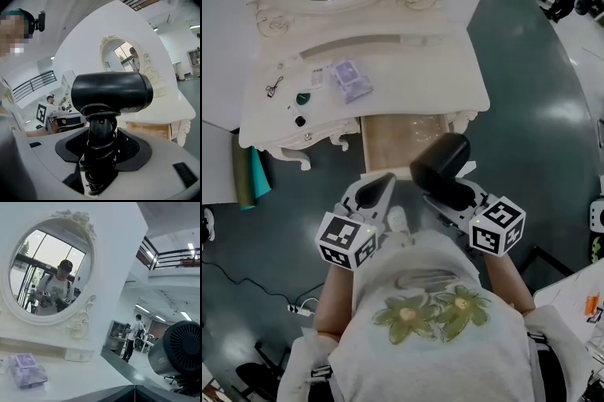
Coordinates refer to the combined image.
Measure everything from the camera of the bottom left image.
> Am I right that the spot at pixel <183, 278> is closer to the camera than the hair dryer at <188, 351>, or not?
no
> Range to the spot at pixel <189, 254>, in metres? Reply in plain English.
The distance between the lens and the spot at pixel <189, 254> is 2.440 m.
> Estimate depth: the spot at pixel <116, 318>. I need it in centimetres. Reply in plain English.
The z-distance from the camera to the spot at pixel <116, 318> is 407.4 cm.
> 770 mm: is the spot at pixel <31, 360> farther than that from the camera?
no
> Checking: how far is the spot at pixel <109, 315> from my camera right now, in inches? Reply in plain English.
The camera sees the spot at pixel <109, 315> at a depth of 34.0 in.
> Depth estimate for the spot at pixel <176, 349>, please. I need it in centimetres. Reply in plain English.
The distance between the lens and the spot at pixel <176, 349> is 9.0 cm.
